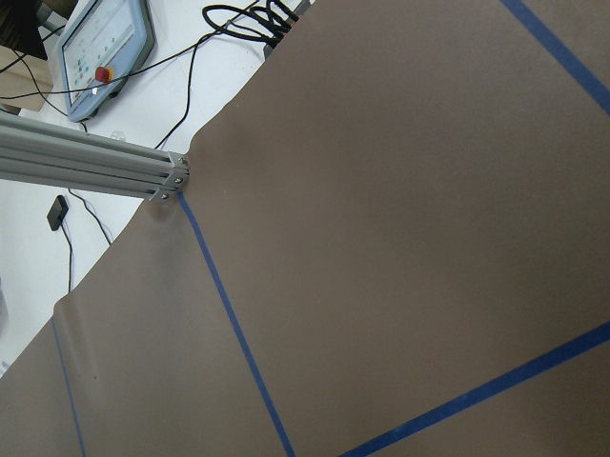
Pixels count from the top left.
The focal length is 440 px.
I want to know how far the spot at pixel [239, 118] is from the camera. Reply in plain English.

The depth of the spot at pixel [239, 118] is 443 mm.

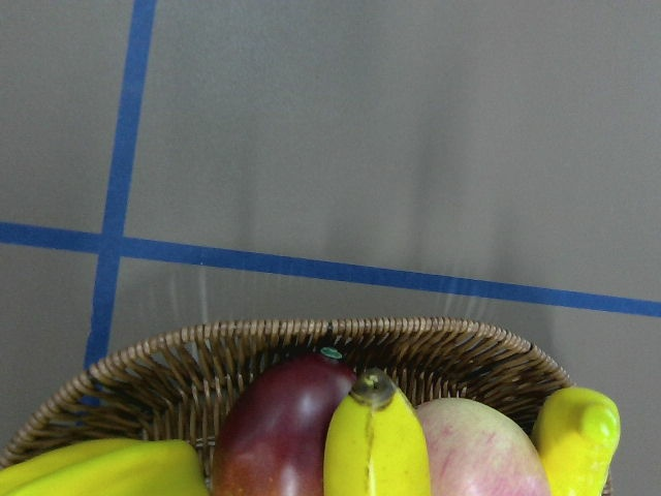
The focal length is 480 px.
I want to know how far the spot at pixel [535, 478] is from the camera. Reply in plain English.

The depth of the spot at pixel [535, 478] is 206 mm.

